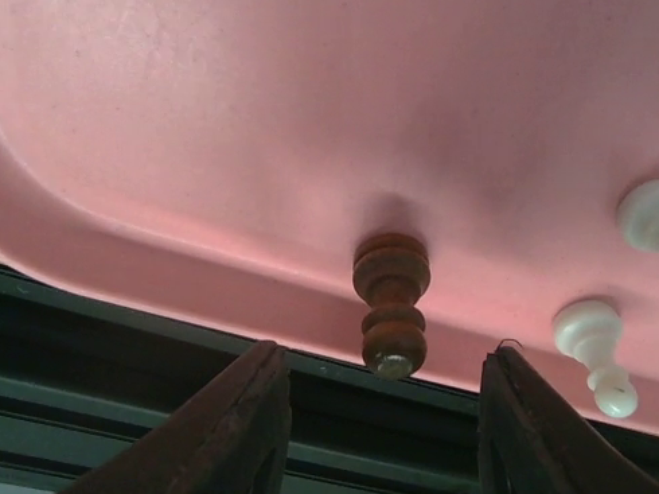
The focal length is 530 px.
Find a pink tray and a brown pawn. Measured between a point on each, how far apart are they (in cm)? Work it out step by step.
Pink tray: pixel (230, 73), depth ~ 8.9 cm
Brown pawn: pixel (392, 263), depth ~ 10.5 cm
Offset across the image ~ 4.4 cm
Depth offset = 10.5 - 8.9 = 1.6 cm
Distance = sqrt(offset across the image**2 + depth offset**2) = sqrt(4.4**2 + 1.6**2) = 4.7 cm
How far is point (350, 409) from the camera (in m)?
0.159
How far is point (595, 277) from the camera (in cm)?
11.8
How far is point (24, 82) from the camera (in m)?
0.089
